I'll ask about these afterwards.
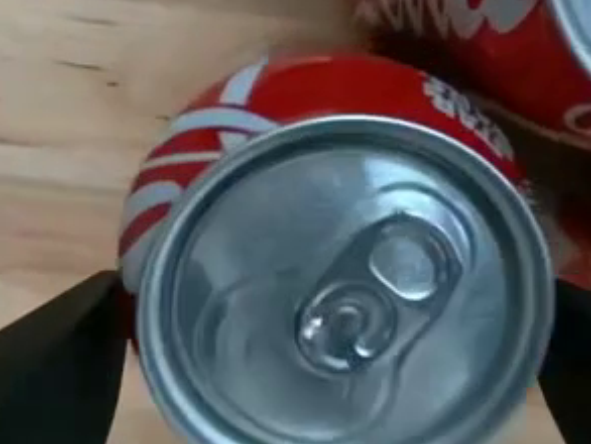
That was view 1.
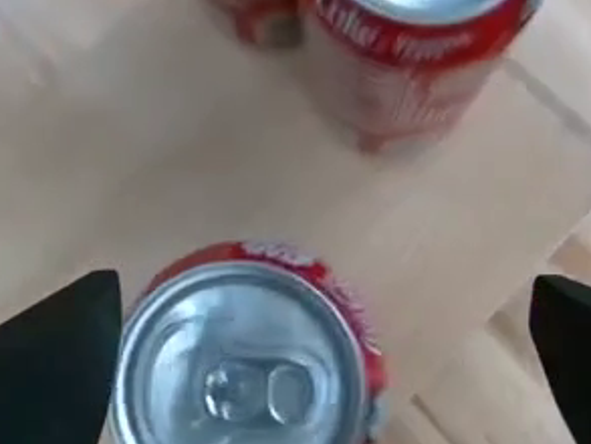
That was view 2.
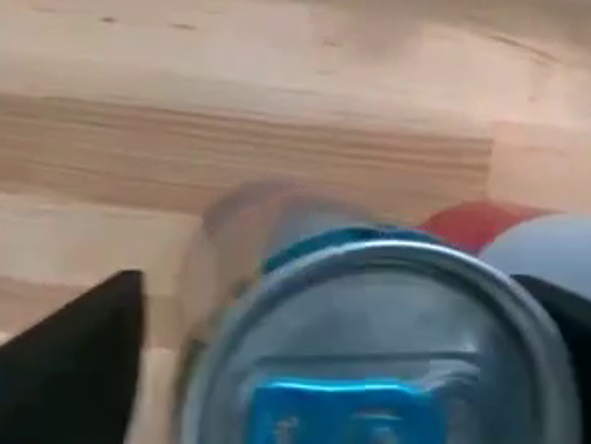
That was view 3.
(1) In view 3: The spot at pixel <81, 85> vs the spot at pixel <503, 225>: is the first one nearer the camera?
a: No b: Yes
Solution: a: No
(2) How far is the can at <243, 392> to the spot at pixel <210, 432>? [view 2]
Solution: 1.0 centimeters.
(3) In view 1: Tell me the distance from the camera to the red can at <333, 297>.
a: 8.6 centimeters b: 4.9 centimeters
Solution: a: 8.6 centimeters
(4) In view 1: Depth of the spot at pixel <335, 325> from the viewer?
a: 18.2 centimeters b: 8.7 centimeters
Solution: b: 8.7 centimeters
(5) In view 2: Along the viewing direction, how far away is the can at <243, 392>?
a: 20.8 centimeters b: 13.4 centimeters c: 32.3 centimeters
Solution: b: 13.4 centimeters
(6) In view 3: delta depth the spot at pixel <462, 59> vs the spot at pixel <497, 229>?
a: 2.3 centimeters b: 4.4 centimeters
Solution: b: 4.4 centimeters
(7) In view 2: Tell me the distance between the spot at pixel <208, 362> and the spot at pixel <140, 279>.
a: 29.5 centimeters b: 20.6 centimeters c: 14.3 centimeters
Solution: c: 14.3 centimeters
